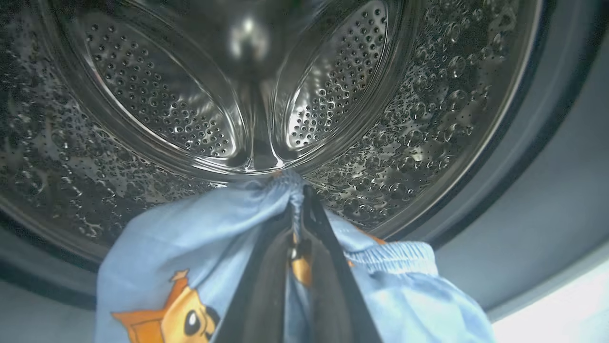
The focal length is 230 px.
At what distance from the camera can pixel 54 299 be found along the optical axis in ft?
0.447

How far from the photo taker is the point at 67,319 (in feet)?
0.447

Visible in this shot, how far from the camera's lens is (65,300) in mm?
141
